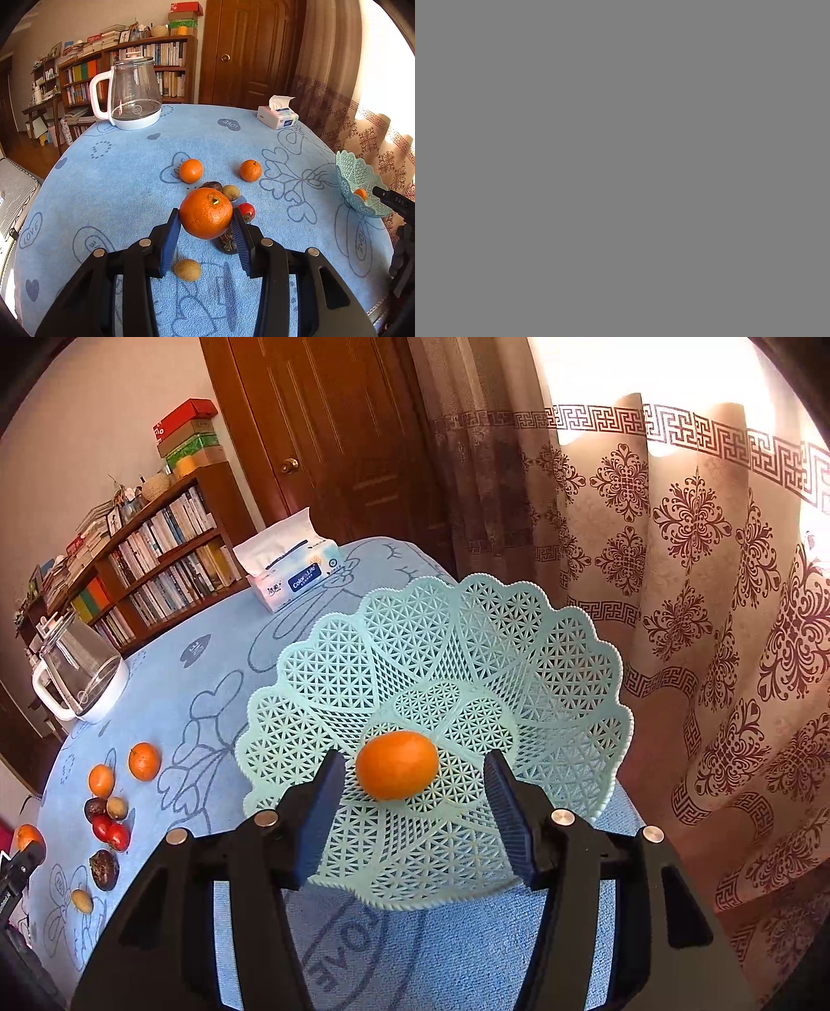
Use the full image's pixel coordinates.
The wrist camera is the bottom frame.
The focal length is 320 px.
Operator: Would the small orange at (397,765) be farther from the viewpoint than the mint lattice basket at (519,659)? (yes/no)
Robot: No.
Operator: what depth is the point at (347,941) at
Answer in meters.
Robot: 0.119 meters.
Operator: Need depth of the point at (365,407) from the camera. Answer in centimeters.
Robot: 89.9 centimeters.
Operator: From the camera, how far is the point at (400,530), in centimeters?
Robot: 125.9 centimeters.
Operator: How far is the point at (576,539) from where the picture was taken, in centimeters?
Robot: 50.6 centimeters.
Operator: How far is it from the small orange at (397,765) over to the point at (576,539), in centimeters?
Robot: 56.5 centimeters.
